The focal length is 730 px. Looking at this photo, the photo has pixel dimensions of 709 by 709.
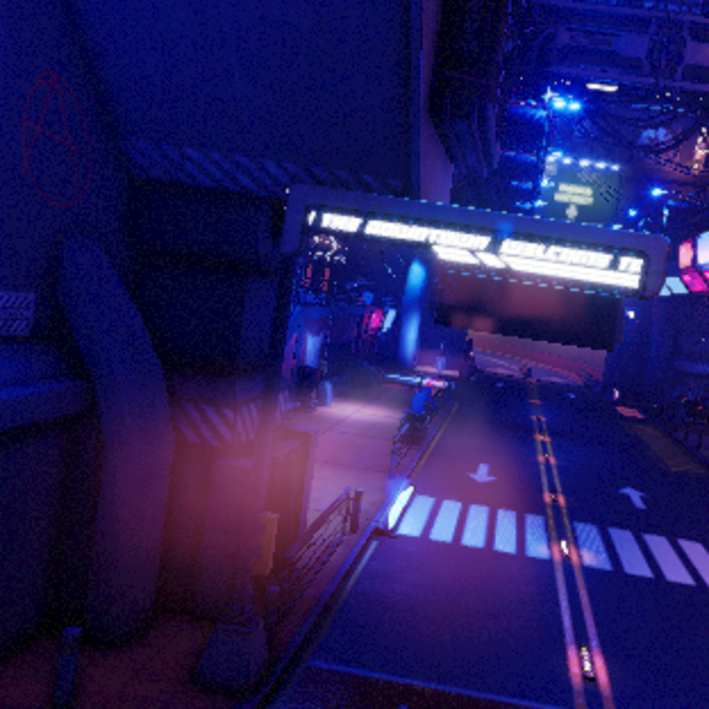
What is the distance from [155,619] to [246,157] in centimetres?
774

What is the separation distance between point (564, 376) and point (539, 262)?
6390cm

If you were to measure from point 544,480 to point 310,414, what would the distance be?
11.0 m

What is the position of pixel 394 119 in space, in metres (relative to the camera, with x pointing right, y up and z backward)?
(0.65, 3.48, -10.70)

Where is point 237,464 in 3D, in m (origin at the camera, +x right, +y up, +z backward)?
(-1.85, -1.83, -12.61)

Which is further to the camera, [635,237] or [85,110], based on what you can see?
[85,110]

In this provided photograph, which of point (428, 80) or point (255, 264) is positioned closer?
point (428, 80)

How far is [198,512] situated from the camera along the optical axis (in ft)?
42.3

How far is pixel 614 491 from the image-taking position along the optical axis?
25.7 m

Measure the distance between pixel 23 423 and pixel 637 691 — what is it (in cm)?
1046

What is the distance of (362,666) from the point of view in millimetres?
12109

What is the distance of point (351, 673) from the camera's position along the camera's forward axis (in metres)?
11.9

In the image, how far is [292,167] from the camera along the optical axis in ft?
39.0

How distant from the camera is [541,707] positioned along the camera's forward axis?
11278 mm

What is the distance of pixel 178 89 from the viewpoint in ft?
37.4

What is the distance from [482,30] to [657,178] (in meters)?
51.0

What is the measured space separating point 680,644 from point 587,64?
18.7m

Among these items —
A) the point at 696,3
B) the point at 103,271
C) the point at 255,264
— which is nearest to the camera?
the point at 103,271

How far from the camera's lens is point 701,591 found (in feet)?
55.0

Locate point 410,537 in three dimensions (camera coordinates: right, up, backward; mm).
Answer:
(1525, -4641, -18556)

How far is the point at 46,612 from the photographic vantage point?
1209 centimetres

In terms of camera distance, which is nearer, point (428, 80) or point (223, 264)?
point (428, 80)

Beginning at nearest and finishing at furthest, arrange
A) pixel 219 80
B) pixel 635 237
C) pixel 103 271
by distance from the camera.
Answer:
pixel 635 237 → pixel 219 80 → pixel 103 271
